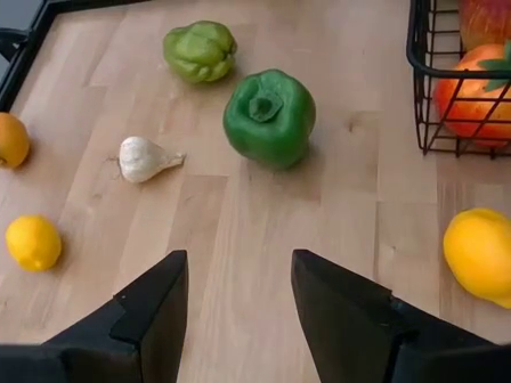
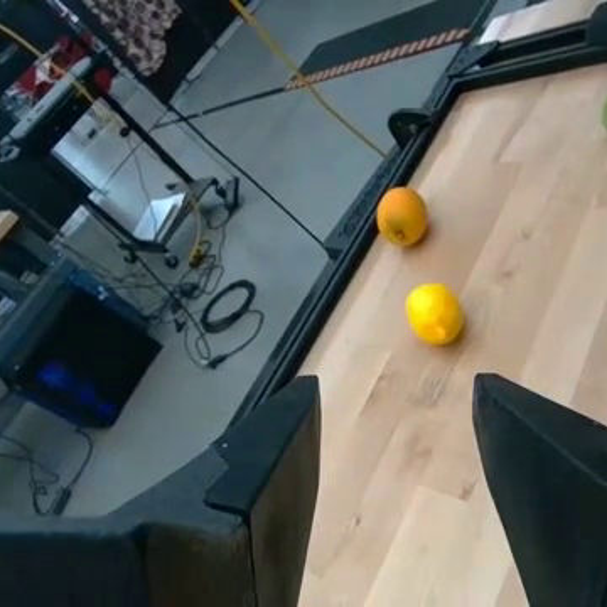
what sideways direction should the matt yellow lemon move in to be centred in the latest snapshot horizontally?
Left
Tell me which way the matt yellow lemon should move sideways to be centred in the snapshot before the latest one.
Left
